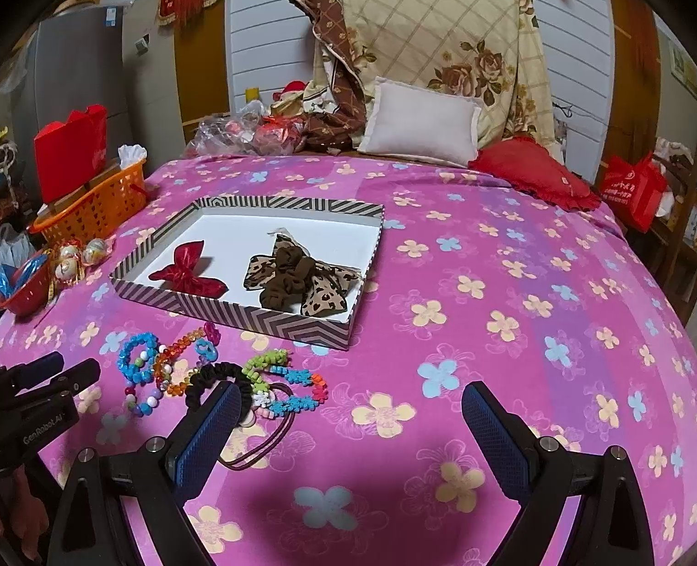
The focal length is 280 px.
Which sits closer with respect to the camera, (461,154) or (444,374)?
(444,374)

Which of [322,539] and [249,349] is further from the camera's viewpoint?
[249,349]

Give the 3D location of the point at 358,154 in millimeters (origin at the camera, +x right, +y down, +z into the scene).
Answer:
(35, -446, 908)

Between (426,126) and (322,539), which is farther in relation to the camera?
(426,126)

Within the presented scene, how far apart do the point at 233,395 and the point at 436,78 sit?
119.2 cm

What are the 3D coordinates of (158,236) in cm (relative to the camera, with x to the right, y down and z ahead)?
(-29.0, -7.8, 35.8)

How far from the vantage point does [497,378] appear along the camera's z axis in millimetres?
214

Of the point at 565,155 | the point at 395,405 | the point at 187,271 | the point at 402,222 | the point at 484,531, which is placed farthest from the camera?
the point at 565,155

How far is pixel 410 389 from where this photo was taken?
21.1 centimetres

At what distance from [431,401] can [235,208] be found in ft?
1.346

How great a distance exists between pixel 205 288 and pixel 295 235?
149 mm

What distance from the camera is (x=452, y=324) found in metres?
0.265

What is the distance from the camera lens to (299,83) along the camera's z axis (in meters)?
0.976

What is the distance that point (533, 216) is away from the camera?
0.495 meters

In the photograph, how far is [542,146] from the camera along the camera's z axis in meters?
0.775

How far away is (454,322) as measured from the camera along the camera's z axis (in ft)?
0.875

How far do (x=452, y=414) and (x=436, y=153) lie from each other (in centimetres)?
86.6

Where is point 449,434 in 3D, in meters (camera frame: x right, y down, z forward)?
(0.076, 0.111, 0.179)

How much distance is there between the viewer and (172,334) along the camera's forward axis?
251mm

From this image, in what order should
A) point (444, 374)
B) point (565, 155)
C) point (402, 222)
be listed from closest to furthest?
point (444, 374) → point (402, 222) → point (565, 155)

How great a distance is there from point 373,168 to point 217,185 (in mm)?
368

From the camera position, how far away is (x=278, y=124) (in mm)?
901

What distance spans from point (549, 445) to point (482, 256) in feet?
1.123
